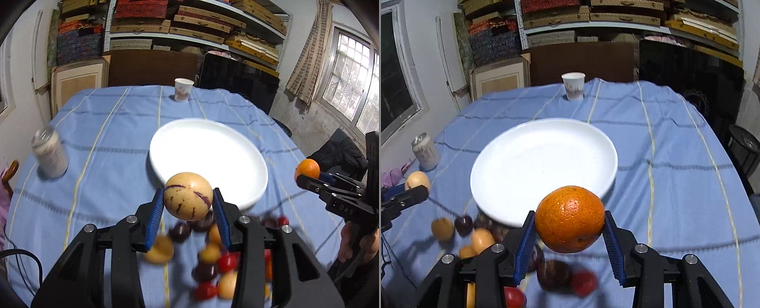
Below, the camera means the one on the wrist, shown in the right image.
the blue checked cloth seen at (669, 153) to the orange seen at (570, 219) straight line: 304 mm
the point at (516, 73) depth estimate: 1328 mm
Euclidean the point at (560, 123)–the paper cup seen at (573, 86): 208 mm
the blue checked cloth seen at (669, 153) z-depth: 318 mm
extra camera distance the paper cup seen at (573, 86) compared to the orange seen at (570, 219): 430 mm
